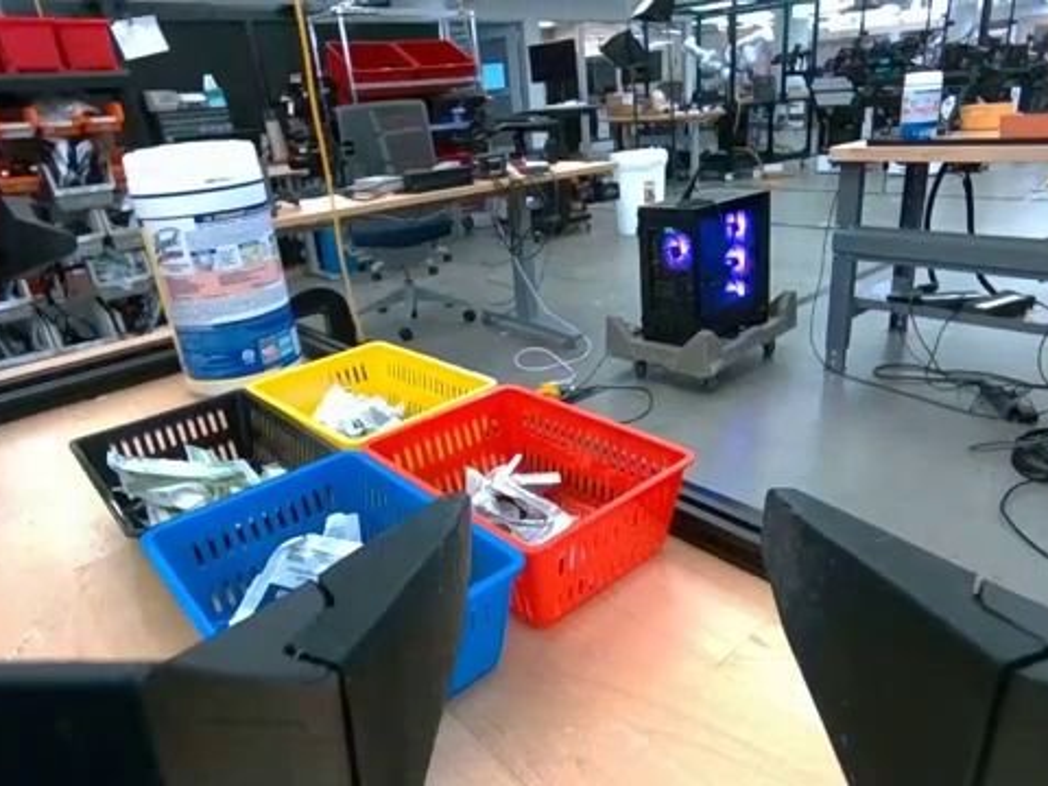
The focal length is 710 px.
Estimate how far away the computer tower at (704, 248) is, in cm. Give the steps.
True size ≈ 51.9 cm
Opposite edges: (704, 193), (704, 328)
Size in pixels = 328 - 193 = 135 px
Depth = focal length * true size / size in pixels = 710 * 51.9 / 135 = 273.0 cm
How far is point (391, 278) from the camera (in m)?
4.742
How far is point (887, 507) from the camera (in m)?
1.926
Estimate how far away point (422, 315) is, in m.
4.157
